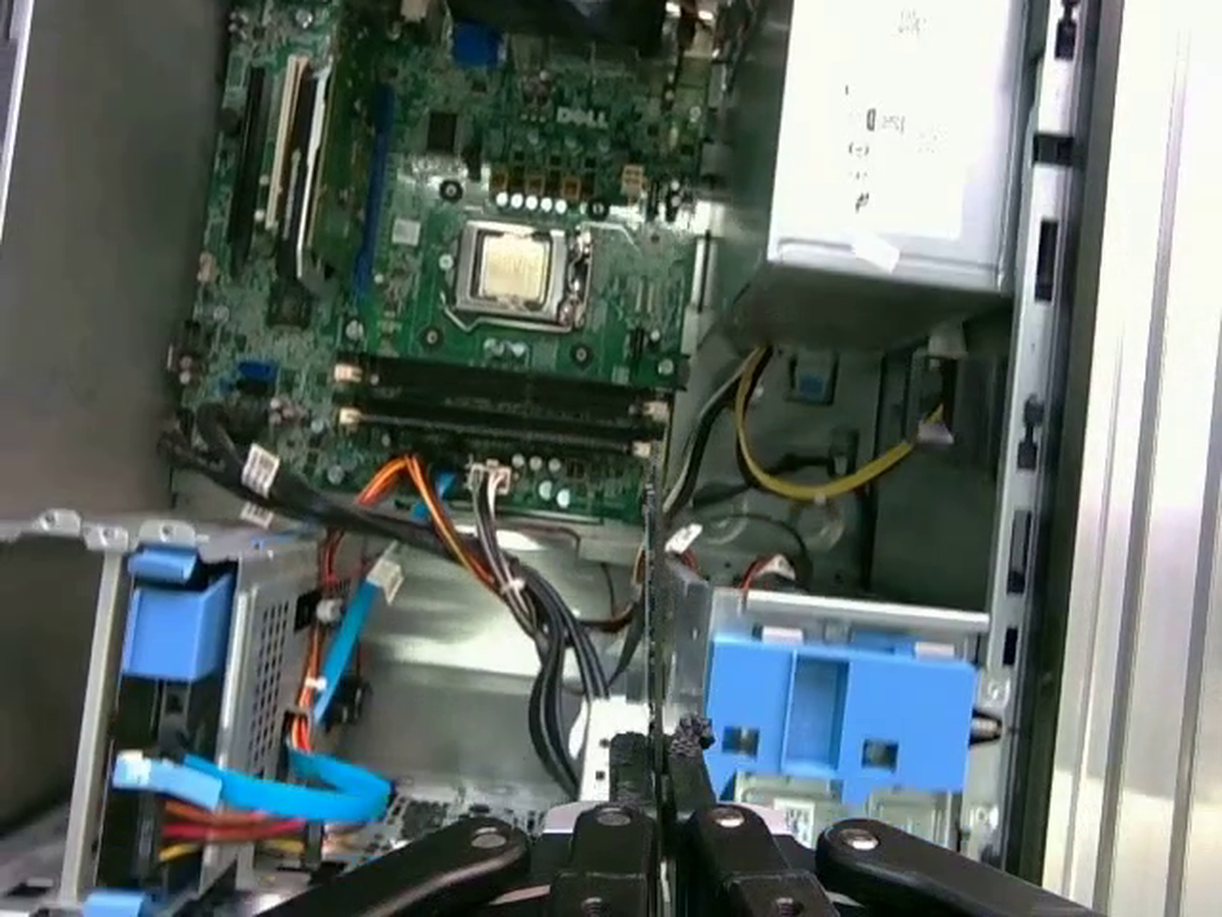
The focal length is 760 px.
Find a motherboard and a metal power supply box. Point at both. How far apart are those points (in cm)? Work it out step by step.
Motherboard: at (451, 262), depth ≈ 37.7 cm
Metal power supply box: at (871, 172), depth ≈ 24.5 cm
Gap in the image plane ≈ 16.4 cm
Depth gap = 37.7 - 24.5 = 13.2 cm
Straight-line distance = sqrt(gap in the image plane^2 + depth gap^2) = sqrt(16.4^2 + 13.2^2) = 21.1 cm
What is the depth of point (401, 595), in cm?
39.3
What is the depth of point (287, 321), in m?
0.375
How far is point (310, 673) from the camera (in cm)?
31.2
